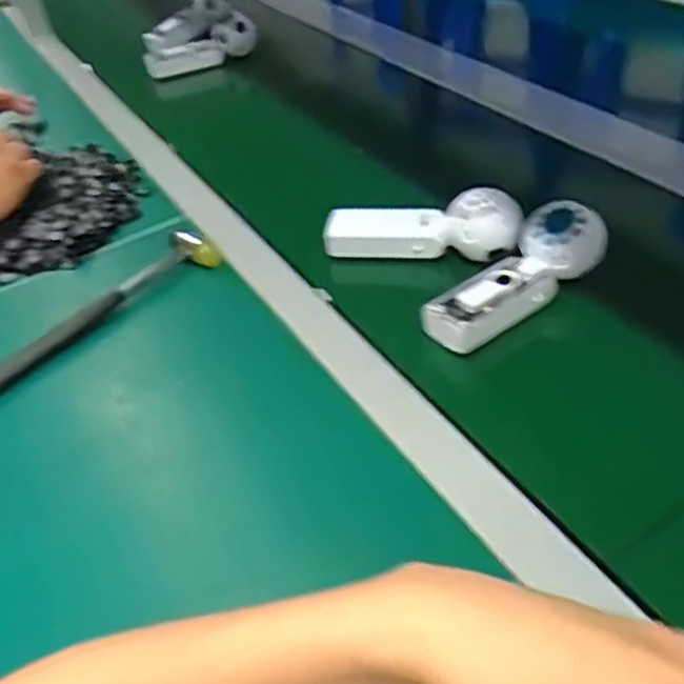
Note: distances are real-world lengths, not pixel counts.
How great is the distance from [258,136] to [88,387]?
70.9cm

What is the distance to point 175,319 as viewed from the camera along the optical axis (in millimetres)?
620

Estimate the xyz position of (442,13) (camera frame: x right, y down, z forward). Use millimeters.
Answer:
(212, -695, 1500)

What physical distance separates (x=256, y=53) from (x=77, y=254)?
0.557 m

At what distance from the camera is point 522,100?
1.386 metres

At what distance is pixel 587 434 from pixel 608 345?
0.309 ft

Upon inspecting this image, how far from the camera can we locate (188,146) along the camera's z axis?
1.177m

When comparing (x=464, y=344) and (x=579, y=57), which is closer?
(x=464, y=344)

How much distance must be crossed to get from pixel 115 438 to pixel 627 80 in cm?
130.5

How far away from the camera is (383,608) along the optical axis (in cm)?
25.0

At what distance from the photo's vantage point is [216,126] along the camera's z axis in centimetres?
115.8

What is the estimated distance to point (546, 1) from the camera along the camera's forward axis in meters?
1.450

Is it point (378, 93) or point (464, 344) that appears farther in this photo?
point (378, 93)

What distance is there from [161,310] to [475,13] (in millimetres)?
1174

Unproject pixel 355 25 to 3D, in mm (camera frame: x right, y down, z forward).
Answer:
(30, -718, 1613)

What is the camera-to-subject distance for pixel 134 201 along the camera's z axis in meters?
0.800

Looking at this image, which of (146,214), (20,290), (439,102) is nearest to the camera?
(20,290)

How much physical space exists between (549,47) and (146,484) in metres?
1.223

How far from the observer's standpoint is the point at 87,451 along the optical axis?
54.5cm

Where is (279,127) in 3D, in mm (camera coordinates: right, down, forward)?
(-104, -356, 1181)

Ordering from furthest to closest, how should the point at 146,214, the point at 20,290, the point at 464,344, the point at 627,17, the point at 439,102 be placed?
the point at 439,102
the point at 627,17
the point at 146,214
the point at 20,290
the point at 464,344

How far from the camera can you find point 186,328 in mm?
608

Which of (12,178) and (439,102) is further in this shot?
(439,102)
